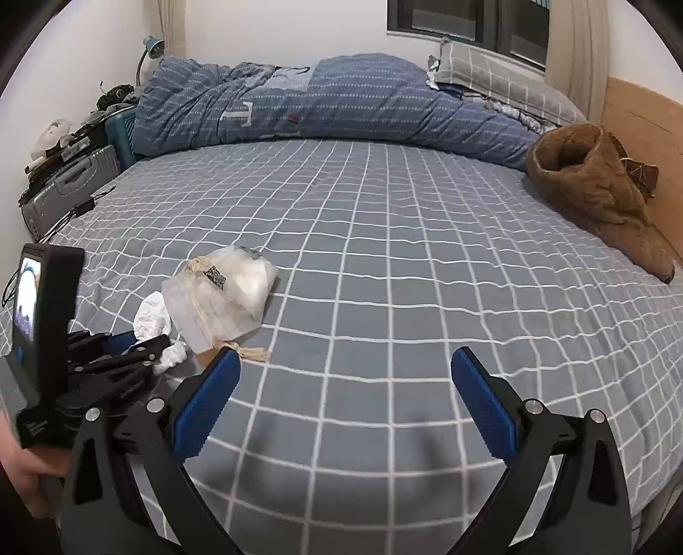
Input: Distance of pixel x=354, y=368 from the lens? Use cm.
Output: Looks like 20 centimetres.
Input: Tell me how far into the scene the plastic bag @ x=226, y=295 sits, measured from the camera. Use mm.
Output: 211 millimetres or so.
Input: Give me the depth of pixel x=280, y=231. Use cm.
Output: 34 centimetres or so.
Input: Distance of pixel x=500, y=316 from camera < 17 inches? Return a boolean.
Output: True
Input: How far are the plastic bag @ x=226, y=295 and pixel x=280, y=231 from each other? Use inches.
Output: Estimated: 6 inches.
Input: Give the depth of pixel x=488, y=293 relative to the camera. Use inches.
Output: 10 inches or so.
